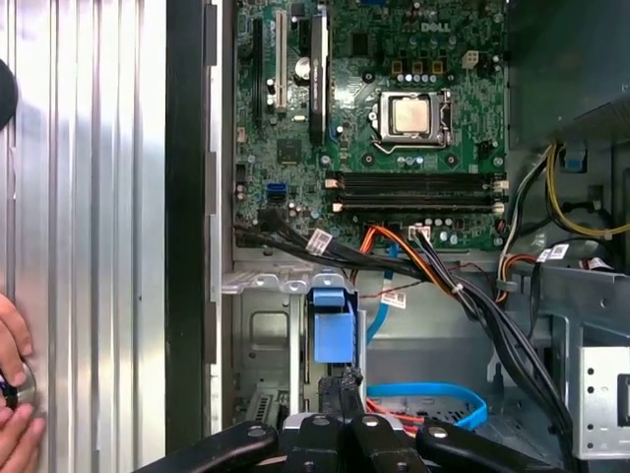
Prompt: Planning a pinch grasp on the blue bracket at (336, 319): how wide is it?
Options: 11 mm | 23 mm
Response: 23 mm

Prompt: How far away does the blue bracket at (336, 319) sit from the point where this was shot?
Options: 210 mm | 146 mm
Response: 210 mm

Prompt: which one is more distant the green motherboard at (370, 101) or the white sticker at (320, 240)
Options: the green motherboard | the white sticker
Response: the green motherboard

